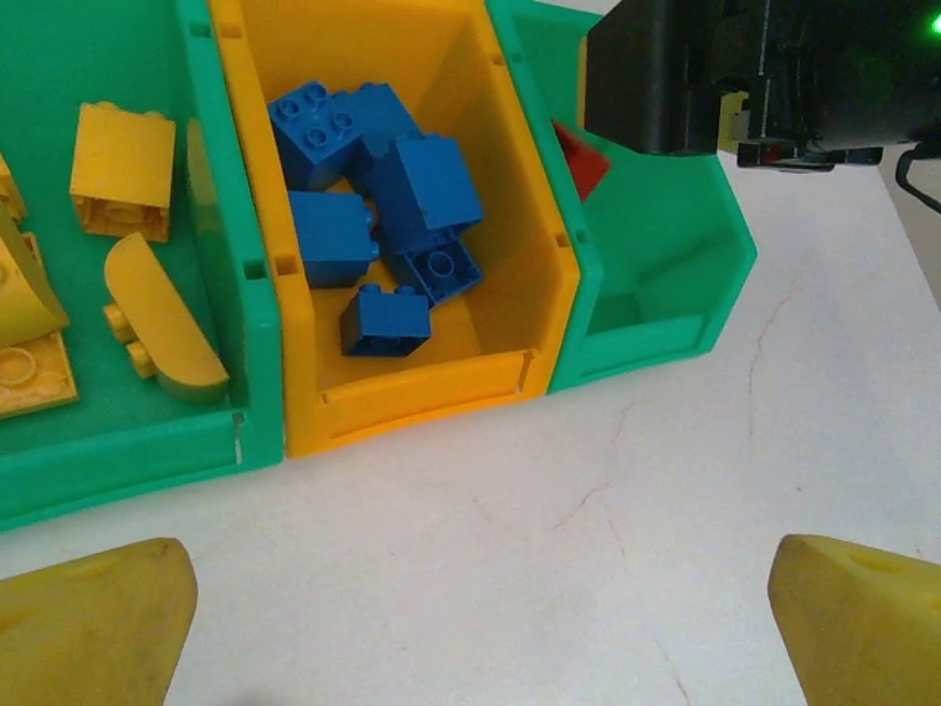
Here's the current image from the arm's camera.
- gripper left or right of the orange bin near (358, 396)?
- Right
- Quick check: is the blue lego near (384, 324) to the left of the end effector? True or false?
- True
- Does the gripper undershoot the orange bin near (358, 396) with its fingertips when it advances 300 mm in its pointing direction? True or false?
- False
